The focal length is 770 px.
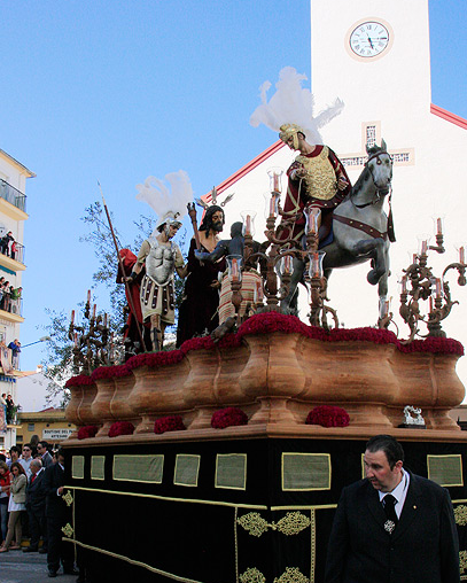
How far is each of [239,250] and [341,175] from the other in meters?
1.47

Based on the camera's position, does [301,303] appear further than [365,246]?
Yes

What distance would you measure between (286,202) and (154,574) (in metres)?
4.31

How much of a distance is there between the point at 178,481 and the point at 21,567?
624cm

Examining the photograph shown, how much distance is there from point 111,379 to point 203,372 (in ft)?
8.96

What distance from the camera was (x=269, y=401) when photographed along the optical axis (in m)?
6.57

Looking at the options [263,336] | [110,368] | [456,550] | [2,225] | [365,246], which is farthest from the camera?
[2,225]

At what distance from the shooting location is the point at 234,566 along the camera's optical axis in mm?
6418

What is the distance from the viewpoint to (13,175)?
44238mm

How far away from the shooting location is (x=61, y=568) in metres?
11.8

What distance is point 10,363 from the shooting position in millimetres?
41138

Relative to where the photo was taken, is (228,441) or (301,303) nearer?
(228,441)

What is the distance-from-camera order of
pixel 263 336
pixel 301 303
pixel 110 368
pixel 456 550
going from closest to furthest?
1. pixel 456 550
2. pixel 263 336
3. pixel 110 368
4. pixel 301 303

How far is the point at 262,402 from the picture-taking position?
6.60 m

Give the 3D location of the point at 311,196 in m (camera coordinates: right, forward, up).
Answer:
(0.88, 8.71, 1.06)

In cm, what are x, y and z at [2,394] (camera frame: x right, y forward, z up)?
(-1211, 4046, -539)

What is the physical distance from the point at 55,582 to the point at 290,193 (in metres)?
6.11

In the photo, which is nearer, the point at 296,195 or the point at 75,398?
the point at 296,195

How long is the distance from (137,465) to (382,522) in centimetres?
506

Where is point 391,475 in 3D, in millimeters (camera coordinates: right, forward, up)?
(809, 3937, -941)

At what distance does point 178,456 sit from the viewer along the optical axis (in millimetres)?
7646

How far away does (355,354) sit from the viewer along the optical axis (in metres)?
7.03

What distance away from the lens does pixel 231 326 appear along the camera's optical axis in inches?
285
